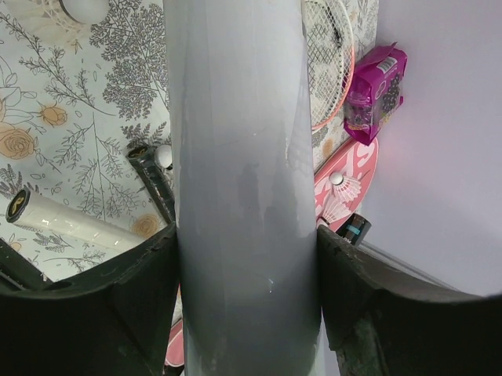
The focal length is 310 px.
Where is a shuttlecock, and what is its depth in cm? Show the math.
Pixel: (346, 186)
Endpoints: (339, 199), (348, 177)
Span in the image = √((348 − 339)² + (199 − 177)²) = 24 px
Actual span ≈ 5.3 cm
Depth = focal length × actual span / span in the image = 310 × 5.3 / 24 = 68.5 cm
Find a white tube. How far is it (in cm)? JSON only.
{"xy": [30, 209], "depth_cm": 24.7}
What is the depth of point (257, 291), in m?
0.111
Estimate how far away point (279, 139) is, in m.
0.113
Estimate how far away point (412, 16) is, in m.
0.569
